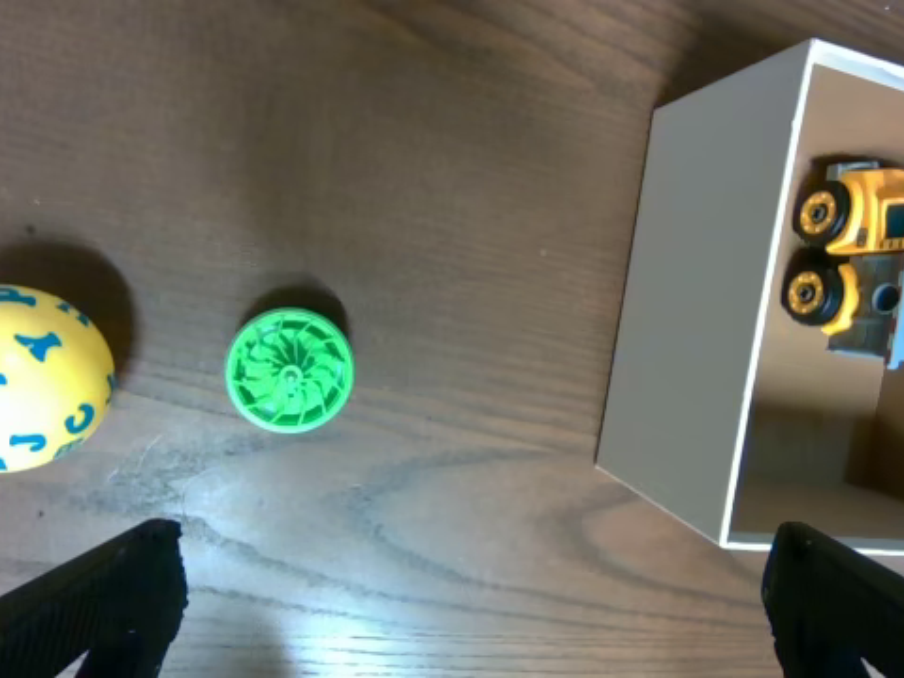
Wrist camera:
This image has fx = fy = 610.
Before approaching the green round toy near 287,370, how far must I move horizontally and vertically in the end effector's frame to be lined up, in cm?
7.2 cm to the left, 4.8 cm down
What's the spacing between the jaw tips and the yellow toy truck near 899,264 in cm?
29.2 cm
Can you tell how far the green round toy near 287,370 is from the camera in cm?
24.9 cm
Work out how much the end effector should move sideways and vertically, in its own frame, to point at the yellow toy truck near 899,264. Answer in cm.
20.7 cm to the right, 2.2 cm down
